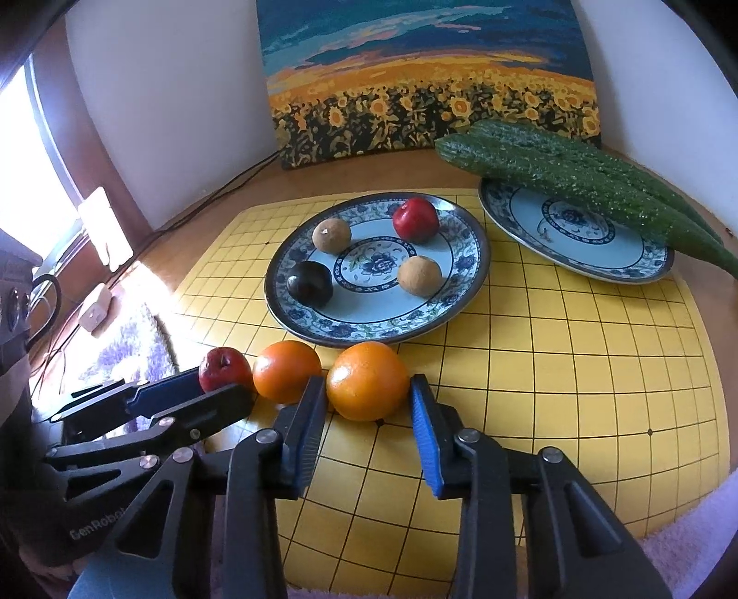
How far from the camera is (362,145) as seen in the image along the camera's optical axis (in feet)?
1.146

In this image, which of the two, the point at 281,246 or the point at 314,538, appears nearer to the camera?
the point at 314,538

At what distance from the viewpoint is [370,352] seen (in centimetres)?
11.2

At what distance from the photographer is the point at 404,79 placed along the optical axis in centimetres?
28.4

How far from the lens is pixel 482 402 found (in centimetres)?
11.7

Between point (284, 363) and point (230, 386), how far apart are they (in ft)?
0.101

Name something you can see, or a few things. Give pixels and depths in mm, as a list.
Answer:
- apple (225, 367): 128 mm

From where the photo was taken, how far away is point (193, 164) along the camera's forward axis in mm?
394

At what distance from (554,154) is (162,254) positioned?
19.08 inches

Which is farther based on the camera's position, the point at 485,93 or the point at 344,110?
the point at 344,110

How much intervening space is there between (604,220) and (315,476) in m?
0.270

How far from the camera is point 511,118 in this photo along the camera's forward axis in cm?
28.0

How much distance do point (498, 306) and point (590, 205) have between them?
0.360 ft

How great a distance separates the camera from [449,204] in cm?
19.4

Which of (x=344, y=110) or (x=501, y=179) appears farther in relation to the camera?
(x=344, y=110)

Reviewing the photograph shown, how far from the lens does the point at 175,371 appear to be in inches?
6.47

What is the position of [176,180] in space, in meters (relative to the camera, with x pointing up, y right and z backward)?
(0.237, -0.357, -0.393)

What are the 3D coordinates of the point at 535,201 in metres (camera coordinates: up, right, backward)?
(0.091, 0.140, -0.197)
